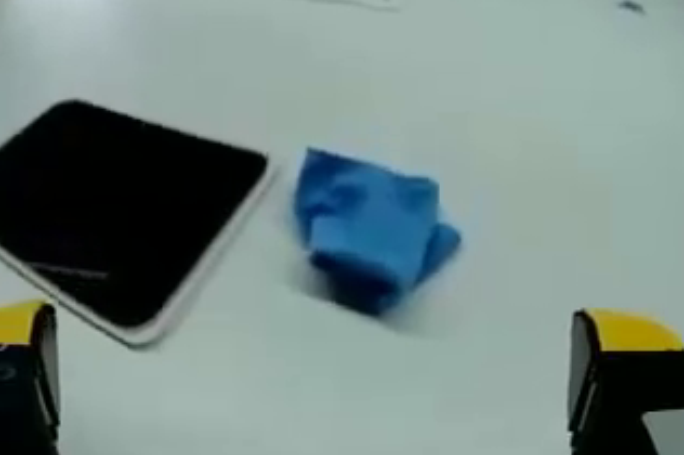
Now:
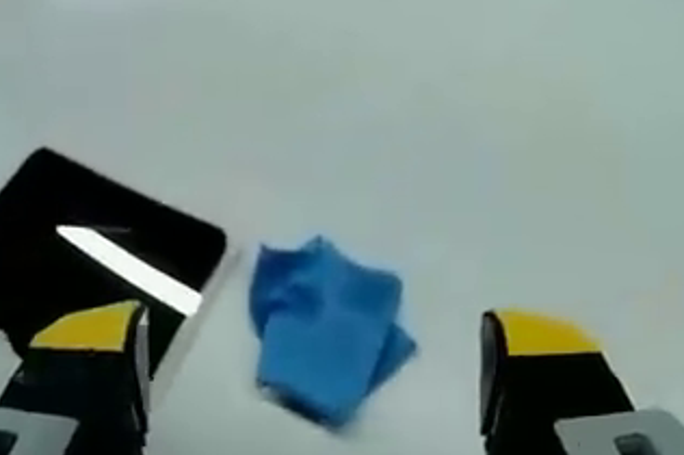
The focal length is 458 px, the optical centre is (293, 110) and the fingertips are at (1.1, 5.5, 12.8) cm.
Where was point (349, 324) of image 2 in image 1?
[396, 217]
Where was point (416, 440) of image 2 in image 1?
[474, 329]
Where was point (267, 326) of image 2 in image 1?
[313, 224]
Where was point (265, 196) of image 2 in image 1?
[299, 136]
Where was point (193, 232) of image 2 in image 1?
[232, 159]
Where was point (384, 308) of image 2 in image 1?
[424, 209]
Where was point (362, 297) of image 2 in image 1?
[403, 198]
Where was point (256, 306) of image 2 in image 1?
[301, 208]
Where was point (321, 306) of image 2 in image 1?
[367, 200]
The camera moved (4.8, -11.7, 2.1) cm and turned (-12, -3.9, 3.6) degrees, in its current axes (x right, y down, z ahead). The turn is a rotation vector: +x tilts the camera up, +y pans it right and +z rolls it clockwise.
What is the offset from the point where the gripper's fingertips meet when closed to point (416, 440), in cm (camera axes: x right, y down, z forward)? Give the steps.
In image 1: (474, 329)
Lens distortion: too large to triangulate
Depth by eye ≈ 19.8 cm
Right of the camera ≈ 6.8 cm
Down from the camera ≈ 18.2 cm
Offset = (right, down, depth) − fingertips = (6.8, 18.2, 19.8) − (1.1, 5.5, 12.8) = (5.7, 12.7, 7.0) cm
Between the fingers? no
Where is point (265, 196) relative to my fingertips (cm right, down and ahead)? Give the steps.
In image 1: (299, 136)
Lens distortion: small
Corrected for the turn = (299, 136) rotated by (12, 3.9, -3.6) degrees = (329, 38)
Parallax in y = 38 − 196 = -158 px
Pixels from centre = 38 − 110 = -72 px
Depth = (focal length × move down − pixels from centre × move ahead) ÷ parallax = (458 × (-11.7) − (-72) × 2.1) ÷ (-158) = (-5358.6 − (-151.2)) ÷ (-158) = -5207.4 ÷ (-158) = 33.0 cm
Right of the camera = (x − centre x) × depth ÷ focal length = (265 − 293) × 33.0 ÷ 458 = -2.0 cm
Down from the camera = (y − centre y) × depth ÷ focal length = (196 − 110) × 33.0 ÷ 458 = 6.2 cm
Offset = (right, down, depth) − fingertips = (-2.0, 6.2, 33.0) − (1.1, 5.5, 12.8) = (-3.1, 0.7, 20.2) cm
Between the fingers? no
